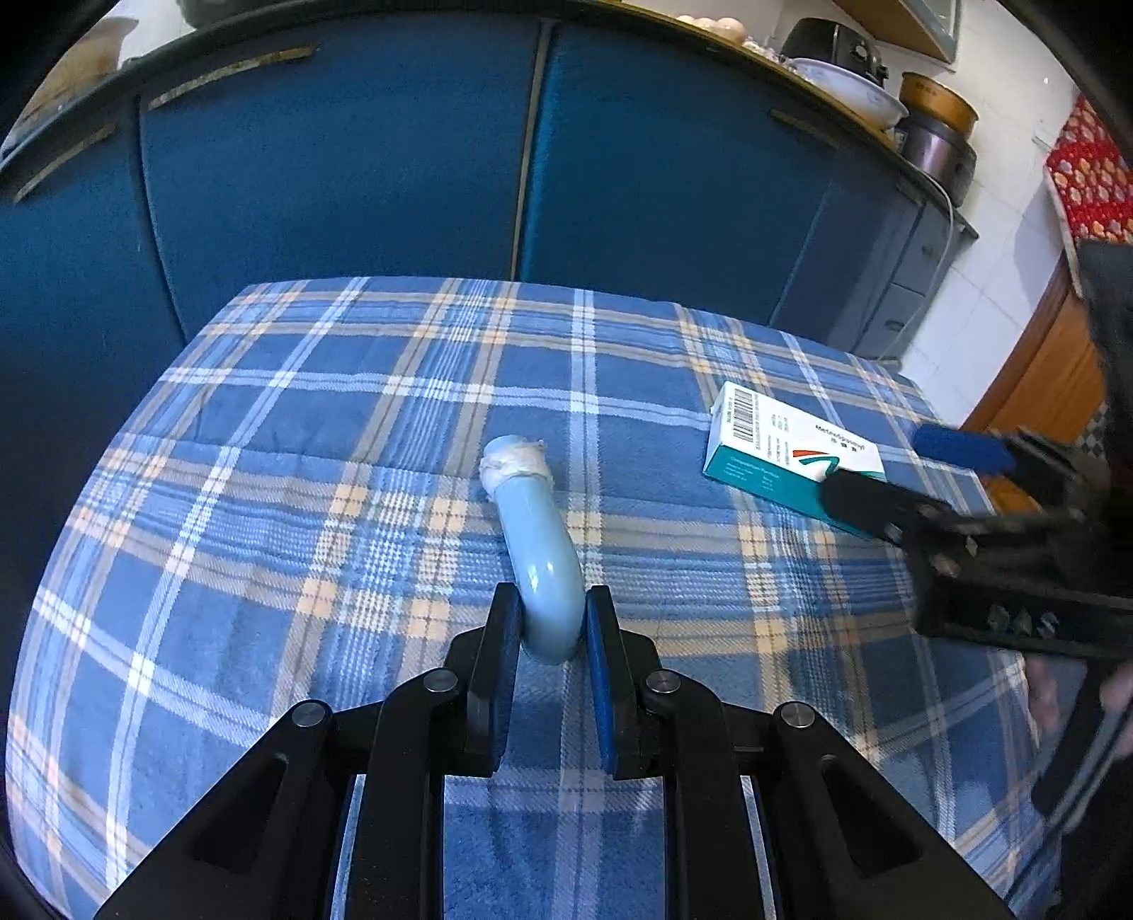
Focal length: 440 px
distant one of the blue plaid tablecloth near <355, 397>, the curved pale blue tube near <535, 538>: blue plaid tablecloth
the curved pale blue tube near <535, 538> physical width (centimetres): 1.8
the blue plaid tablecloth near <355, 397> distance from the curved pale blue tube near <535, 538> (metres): 0.117
